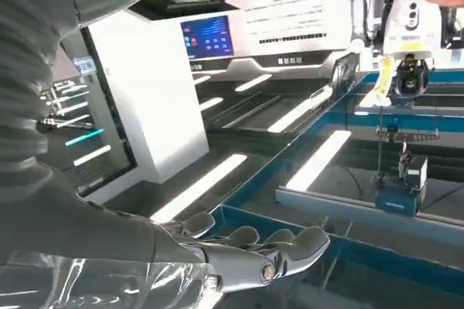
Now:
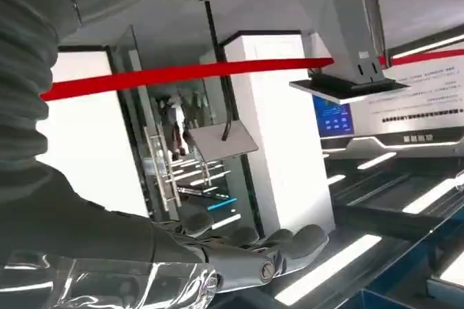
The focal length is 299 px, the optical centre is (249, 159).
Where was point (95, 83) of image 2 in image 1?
out of view
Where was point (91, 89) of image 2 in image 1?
out of view
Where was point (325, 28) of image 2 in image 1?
out of view
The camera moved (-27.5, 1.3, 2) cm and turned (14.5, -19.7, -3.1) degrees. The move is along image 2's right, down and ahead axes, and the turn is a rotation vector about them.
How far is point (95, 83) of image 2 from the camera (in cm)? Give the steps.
In image 1: out of view, so can't triangulate
Depth ≈ 89.0 cm
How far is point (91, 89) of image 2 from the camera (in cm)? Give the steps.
In image 1: out of view, so can't triangulate
Depth ≈ 88.4 cm
